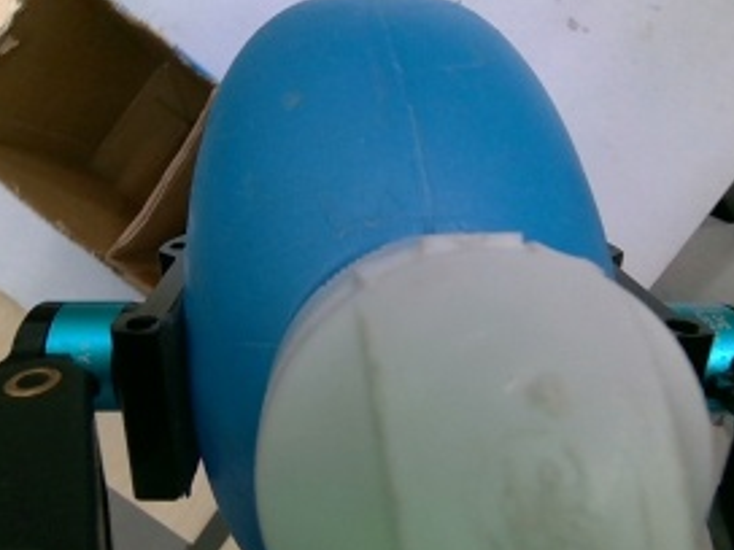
(1) Pick the farther one: the point at column 41, row 535 or the point at column 522, row 33. Tell me briefly.
Solution: The point at column 522, row 33 is further away.
(2) The point at column 554, row 76 nearer to the lens than the point at column 281, row 141? True or false?
Solution: false
(3) What's the depth to the point at column 103, row 225, in metres? A rough figure will do. Tell me briefly.
Solution: Approximately 0.31 m.
(4) The point at column 195, row 12 — depth, in metres? A rough figure will do. Tell me briefly.
Solution: I'd estimate 0.41 m.
(5) Check whether the distance from the camera to the point at column 505, row 4 exceeds 0.2 m. True or false?
Solution: true
(6) Estimate the distance that separates the point at column 281, row 141 and the point at column 522, row 33. Answer in metres. A rough figure will do. Tell me briefly.
Solution: About 0.40 m.
